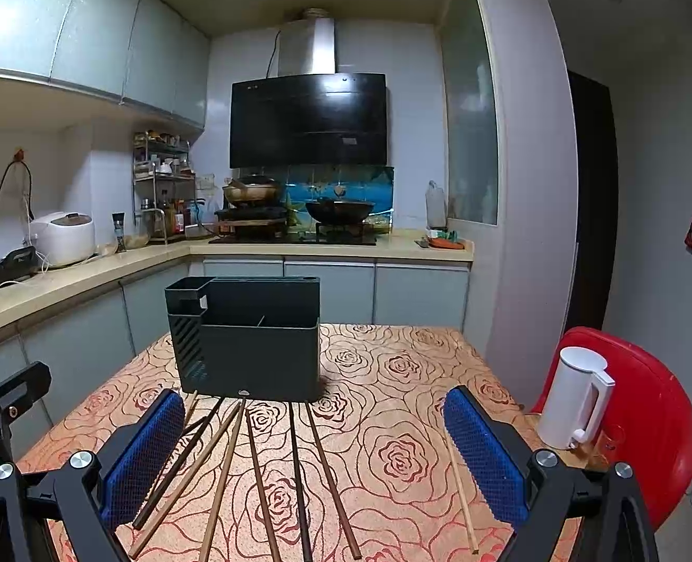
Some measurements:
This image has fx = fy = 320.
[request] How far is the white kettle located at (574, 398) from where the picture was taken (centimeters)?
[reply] The depth is 56.4 cm.
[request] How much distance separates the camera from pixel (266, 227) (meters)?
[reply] Approximately 1.434 m.
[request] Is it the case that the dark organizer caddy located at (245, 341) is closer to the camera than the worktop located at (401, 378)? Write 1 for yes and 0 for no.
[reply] 1
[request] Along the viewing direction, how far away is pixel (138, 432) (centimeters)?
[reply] Roughly 7.5 cm.
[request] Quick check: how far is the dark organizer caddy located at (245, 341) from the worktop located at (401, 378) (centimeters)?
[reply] Roughly 25.4 cm.
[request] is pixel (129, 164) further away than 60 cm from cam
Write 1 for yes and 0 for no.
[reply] 1
